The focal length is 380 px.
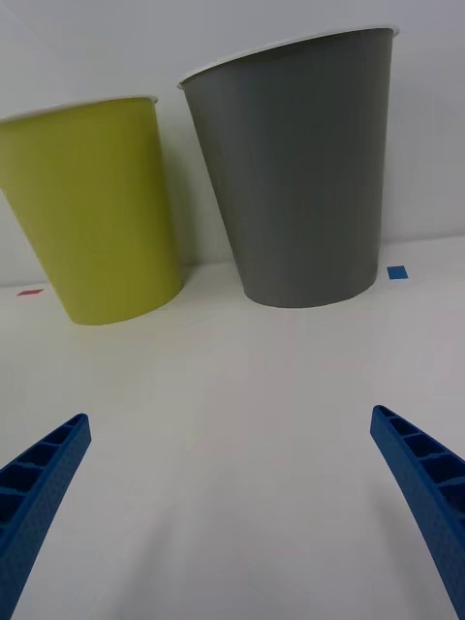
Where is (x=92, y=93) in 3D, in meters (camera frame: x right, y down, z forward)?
(-0.182, -0.286, 0.495)

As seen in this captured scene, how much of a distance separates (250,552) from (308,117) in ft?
0.994

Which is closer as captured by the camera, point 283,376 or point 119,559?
point 119,559

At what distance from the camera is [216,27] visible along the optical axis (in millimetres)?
437

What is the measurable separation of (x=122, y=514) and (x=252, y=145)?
0.956 feet

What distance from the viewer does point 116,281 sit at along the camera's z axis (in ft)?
1.418

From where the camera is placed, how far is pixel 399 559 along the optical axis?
165 mm

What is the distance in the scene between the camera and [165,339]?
0.391m

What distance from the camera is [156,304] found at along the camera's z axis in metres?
0.465

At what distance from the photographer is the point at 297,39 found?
0.273 metres

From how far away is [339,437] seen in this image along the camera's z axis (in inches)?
9.16

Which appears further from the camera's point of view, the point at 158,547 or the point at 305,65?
the point at 305,65

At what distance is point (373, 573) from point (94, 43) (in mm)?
588

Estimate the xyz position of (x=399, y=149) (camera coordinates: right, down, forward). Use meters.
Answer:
(0.208, -0.199, 0.465)

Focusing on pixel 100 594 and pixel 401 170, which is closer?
pixel 100 594

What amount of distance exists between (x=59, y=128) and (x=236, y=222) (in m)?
0.186

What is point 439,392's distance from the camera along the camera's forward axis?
250 mm

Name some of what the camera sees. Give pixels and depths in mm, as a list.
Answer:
- gray bin (300, 183): 333 mm
- light green bin (101, 213): 395 mm
